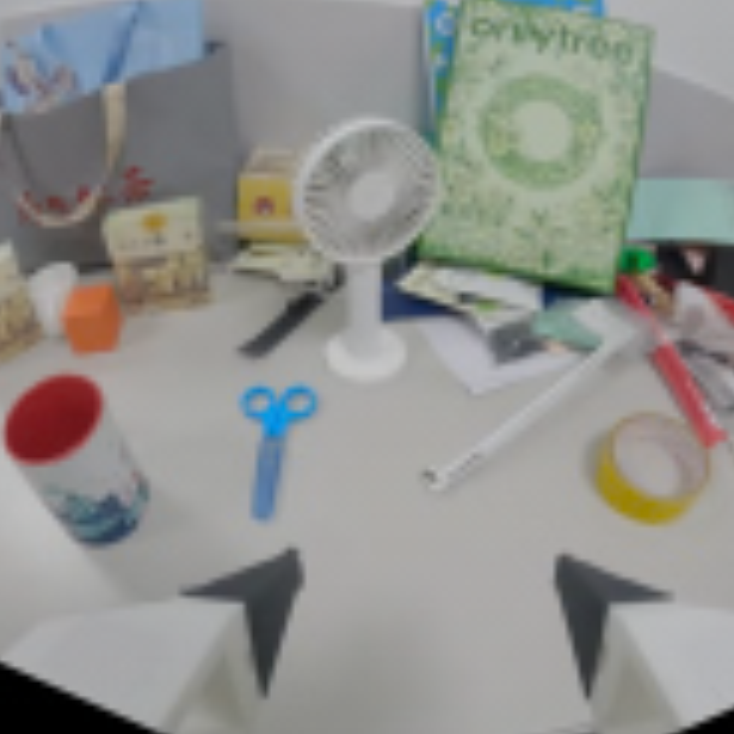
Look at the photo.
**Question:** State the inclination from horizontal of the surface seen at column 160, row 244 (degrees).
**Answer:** 90

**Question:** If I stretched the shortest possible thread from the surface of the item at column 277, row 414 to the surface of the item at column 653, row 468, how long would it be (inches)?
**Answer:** 8.6

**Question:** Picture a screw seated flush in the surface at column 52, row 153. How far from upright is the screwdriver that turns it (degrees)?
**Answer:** 81

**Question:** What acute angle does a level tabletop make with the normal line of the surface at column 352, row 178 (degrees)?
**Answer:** 3

